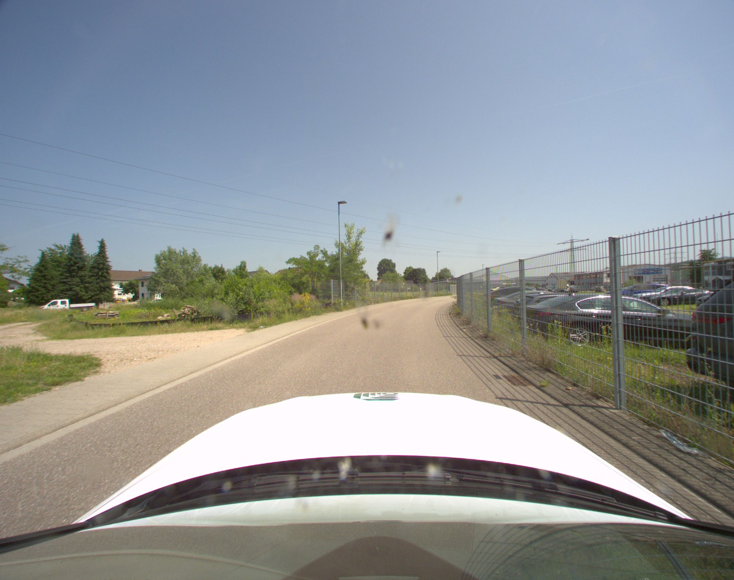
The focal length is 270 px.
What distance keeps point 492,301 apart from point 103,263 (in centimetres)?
6943

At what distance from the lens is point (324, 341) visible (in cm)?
801

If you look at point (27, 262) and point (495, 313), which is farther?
point (27, 262)

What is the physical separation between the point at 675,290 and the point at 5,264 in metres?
78.8

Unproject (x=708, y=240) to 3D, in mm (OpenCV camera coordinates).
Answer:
(2872, -406, 2341)

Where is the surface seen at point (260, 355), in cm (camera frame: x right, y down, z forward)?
(-262, 156, 642)

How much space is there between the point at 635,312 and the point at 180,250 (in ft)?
155

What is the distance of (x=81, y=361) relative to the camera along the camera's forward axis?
219 inches

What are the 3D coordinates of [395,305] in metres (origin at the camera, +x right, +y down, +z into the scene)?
(2.10, 1.50, 24.65)

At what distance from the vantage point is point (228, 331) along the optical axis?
10069mm

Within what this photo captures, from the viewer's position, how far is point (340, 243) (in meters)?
23.6

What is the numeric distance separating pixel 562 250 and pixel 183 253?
152ft

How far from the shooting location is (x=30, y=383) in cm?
418

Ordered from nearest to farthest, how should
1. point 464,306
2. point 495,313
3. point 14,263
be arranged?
point 495,313, point 464,306, point 14,263

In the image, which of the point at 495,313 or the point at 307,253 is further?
the point at 307,253

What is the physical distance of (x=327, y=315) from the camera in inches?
613

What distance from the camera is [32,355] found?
18.1 ft

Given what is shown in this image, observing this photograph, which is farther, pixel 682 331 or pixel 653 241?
pixel 653 241

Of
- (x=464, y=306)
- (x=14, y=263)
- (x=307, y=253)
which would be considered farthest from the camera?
(x=14, y=263)

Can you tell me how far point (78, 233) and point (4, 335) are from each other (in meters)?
48.2

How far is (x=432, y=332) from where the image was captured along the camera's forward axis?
9670mm

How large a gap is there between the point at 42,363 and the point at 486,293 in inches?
412

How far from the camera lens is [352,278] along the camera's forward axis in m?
20.2
